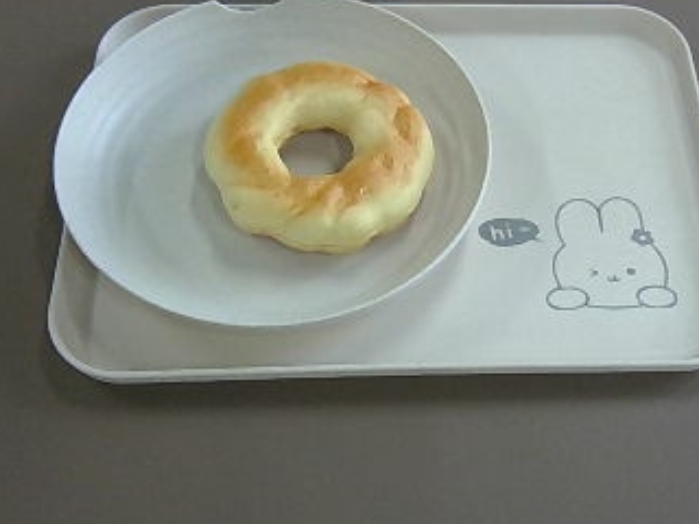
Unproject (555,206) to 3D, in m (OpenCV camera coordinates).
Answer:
(0.099, -0.027, 0.481)

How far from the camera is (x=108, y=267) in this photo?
44.0 centimetres

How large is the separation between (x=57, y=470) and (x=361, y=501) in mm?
123

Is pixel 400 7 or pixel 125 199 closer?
pixel 125 199

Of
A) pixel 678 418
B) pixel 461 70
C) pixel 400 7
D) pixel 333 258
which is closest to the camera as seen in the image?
pixel 678 418

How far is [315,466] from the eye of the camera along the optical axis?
1.363 feet

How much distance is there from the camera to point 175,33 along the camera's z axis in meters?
0.523

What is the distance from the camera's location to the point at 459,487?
16.03 inches

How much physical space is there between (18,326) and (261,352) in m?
0.108

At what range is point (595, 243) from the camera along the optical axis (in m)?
0.469

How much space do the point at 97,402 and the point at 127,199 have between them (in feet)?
0.332

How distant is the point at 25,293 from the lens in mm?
468

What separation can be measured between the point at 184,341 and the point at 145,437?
0.147 feet

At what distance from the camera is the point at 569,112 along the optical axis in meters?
0.515

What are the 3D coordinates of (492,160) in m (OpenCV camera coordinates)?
(0.071, -0.050, 0.499)

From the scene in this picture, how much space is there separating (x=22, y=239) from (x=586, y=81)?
0.289 metres

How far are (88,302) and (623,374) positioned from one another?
0.236 metres

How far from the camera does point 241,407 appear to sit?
1.415ft

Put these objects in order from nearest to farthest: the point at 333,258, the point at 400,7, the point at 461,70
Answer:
the point at 333,258 < the point at 461,70 < the point at 400,7

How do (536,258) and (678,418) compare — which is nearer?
(678,418)

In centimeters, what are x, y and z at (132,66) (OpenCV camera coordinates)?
(-10.5, -9.5, 51.2)

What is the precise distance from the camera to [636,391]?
1.401 feet

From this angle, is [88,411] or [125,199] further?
[125,199]
